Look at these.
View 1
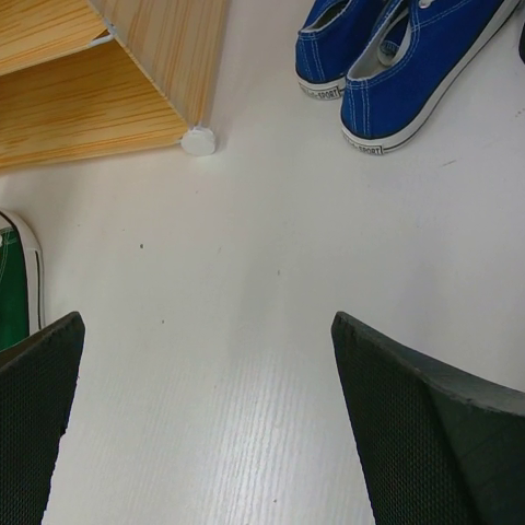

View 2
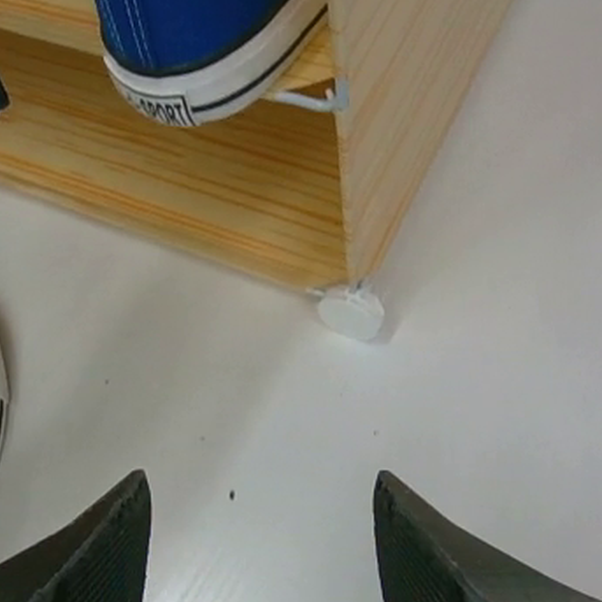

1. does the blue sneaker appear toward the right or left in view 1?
right
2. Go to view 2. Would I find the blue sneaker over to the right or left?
left
